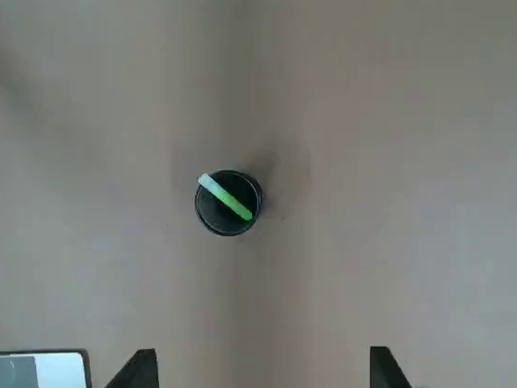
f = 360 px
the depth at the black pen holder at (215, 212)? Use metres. roughly 0.493 metres
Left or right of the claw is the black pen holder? left
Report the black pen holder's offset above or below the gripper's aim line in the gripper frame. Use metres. 0.029 metres up
